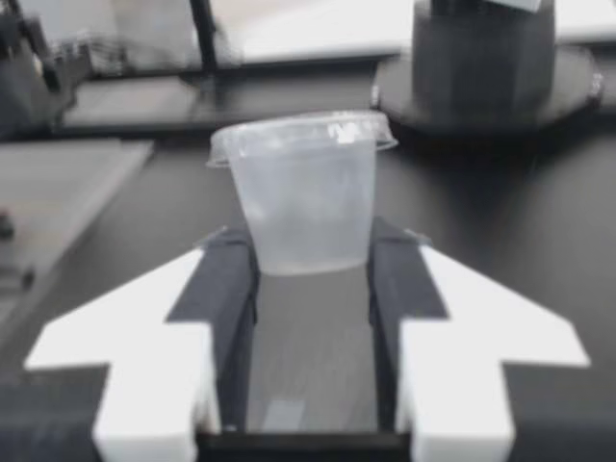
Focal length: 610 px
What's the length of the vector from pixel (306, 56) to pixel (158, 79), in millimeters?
I get 209 mm.
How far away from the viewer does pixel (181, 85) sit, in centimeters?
Close to 79.5 cm.
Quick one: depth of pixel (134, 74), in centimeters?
83.4 cm.
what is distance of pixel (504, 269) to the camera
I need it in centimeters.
The camera is 38.5 cm from pixel (504, 269).
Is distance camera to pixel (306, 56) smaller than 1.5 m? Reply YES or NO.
YES
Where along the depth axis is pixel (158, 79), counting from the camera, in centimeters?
I'd say 83.1 cm.
